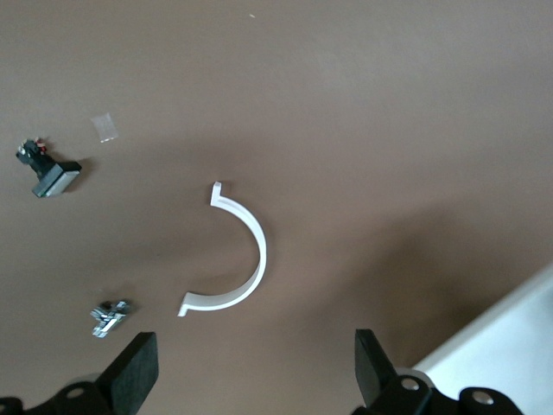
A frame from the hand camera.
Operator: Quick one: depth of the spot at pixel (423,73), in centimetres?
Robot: Roughly 39.7 centimetres.
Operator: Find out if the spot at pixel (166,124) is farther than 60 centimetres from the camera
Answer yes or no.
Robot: No.
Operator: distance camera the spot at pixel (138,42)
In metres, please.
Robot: Roughly 0.372 metres.
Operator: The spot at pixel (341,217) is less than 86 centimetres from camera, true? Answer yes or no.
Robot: Yes.
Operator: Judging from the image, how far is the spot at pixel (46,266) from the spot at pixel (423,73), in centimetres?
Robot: Roughly 54.7 centimetres.
